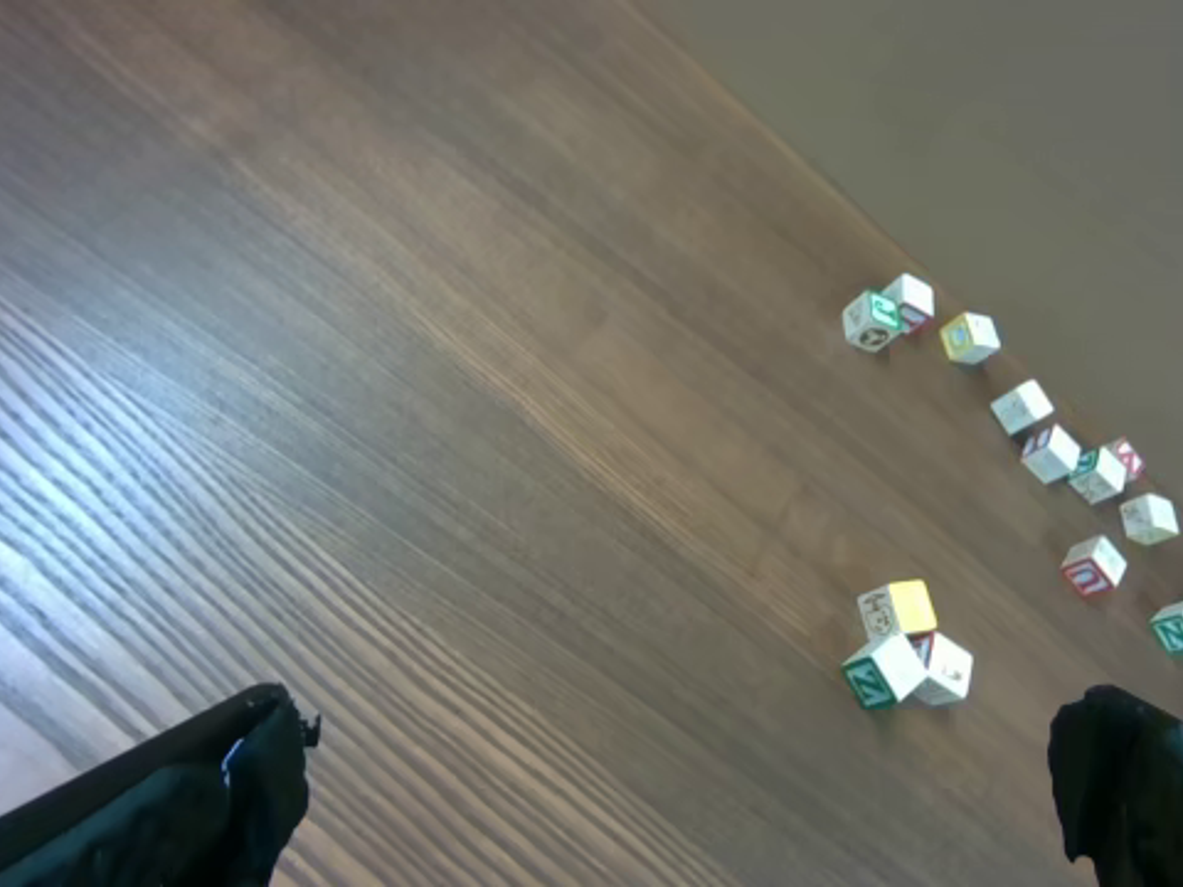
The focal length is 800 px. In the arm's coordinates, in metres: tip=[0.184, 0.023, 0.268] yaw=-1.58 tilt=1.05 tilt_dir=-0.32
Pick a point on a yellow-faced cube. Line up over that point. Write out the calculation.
Yellow-faced cube: pixel (898, 607)
Spot straight below the gripper: (346, 837)
Gap right in the image ~ 0.273 m
Gap up in the image ~ 0.132 m
Image right, in the arm's axes = (cos(yaw), sin(yaw)) = (cos(-1.58), sin(-1.58)) = (-0.009, -1.000)
Image up, in the arm's axes = (-sin(yaw), cos(yaw)) = (1.000, -0.009)
Move = gap right * image right + gap up * image up = 0.273 * (-0.009, -1.000) + 0.132 * (1.000, -0.009) = (0.130, -0.274) m
New position = tip + move = (0.184, 0.023) + (0.130, -0.274) = (0.314, -0.251) m
Length of the move = sqrt(0.130**2 + (-0.274)**2) = 0.303 m
Already lined up (within 0.02 m)? 0.303 >= 0.02, so no
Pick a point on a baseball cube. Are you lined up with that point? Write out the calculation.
Baseball cube: pixel (886, 673)
Spot straight below the gripper: (346, 837)
Gap right in the image ~ 0.260 m
Gap up in the image ~ 0.091 m
Image right, in the arm's axes = (cos(yaw), sin(yaw)) = (cos(-1.58), sin(-1.58)) = (-0.009, -1.000)
Image up, in the arm's axes = (-sin(yaw), cos(yaw)) = (1.000, -0.009)
Move = gap right * image right + gap up * image up = 0.260 * (-0.009, -1.000) + 0.091 * (1.000, -0.009) = (0.089, -0.261) m
New position = tip + move = (0.184, 0.023) + (0.089, -0.261) = (0.273, -0.238) m
Length of the move = sqrt(0.089**2 + (-0.261)**2) = 0.276 m
Lined up (within 0.02 m)? 0.276 >= 0.02, so no
